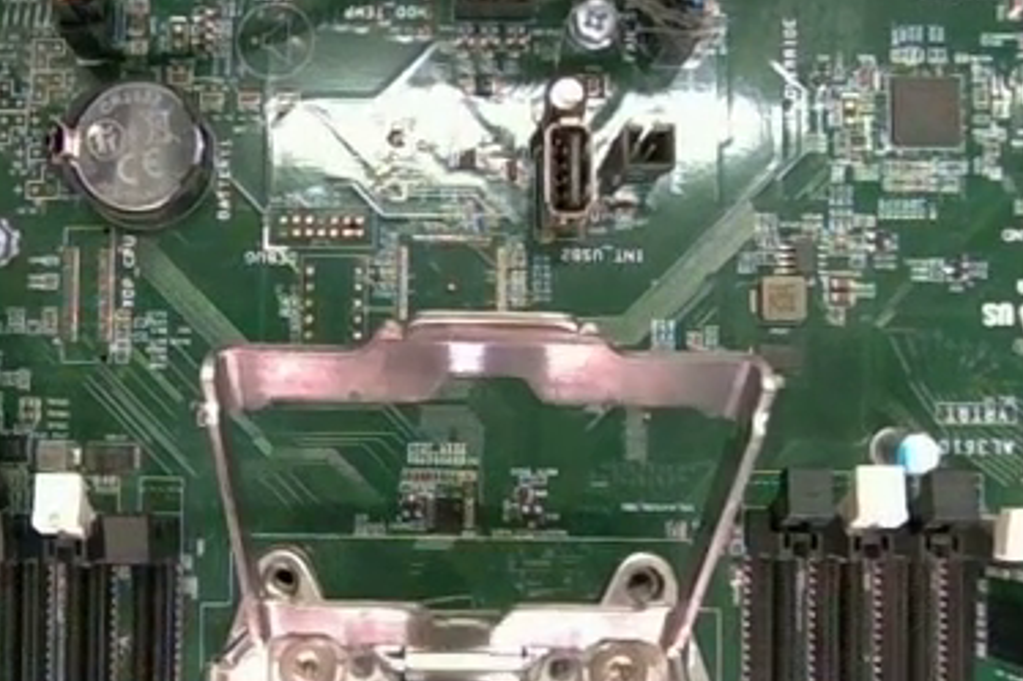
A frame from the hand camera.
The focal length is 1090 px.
For the round coin battery, the width is 0.024m.
Judging by eye, the round coin battery is 0.164m from the camera.
